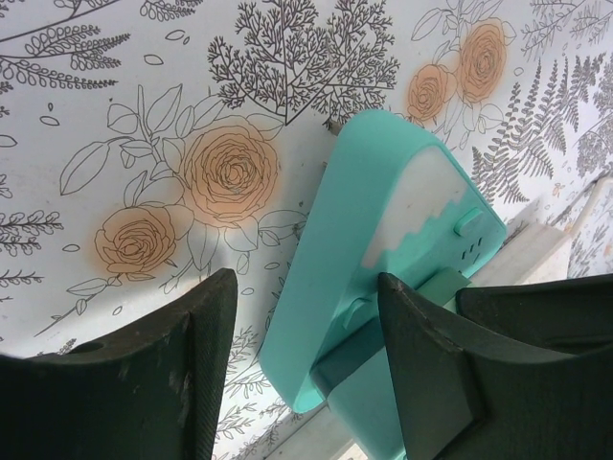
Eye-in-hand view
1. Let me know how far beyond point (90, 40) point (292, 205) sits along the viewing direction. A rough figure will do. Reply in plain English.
Depth difference is 2 in.
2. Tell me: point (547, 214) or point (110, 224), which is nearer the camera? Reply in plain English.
Closer: point (110, 224)
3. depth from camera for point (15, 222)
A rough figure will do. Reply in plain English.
Looks like 4 in.
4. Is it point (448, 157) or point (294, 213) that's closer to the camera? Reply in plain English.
Point (448, 157) is nearer.
